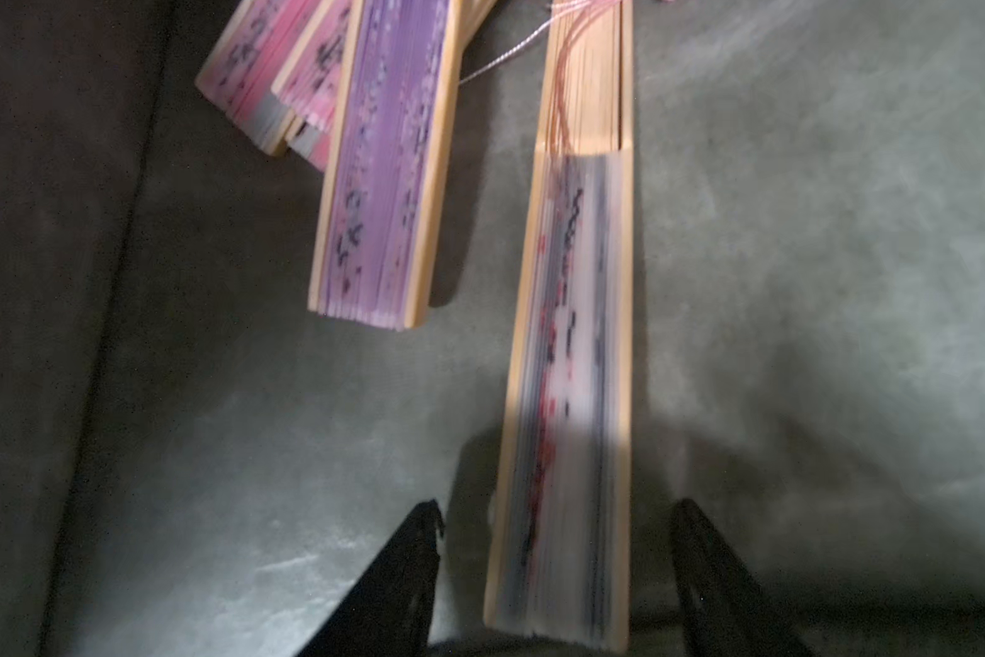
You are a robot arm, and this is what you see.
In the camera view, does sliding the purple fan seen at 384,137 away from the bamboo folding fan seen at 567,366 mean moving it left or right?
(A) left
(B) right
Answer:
A
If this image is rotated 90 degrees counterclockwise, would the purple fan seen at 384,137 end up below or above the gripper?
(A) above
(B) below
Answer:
B
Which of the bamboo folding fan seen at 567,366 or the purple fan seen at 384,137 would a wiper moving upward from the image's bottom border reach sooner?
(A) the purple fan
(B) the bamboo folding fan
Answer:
B
